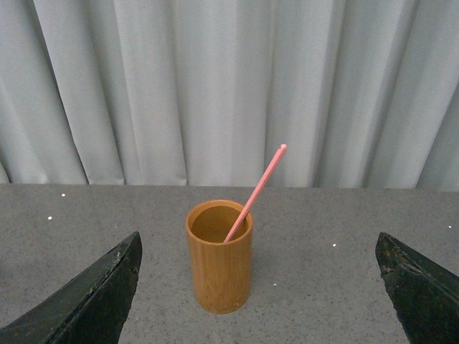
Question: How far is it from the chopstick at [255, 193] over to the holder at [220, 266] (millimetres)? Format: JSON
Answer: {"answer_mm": 95}

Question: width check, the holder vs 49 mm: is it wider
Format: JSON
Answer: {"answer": true}

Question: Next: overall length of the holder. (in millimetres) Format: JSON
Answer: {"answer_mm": 150}

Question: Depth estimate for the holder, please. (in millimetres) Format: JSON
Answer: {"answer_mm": 332}

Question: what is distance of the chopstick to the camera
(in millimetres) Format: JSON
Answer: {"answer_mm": 343}

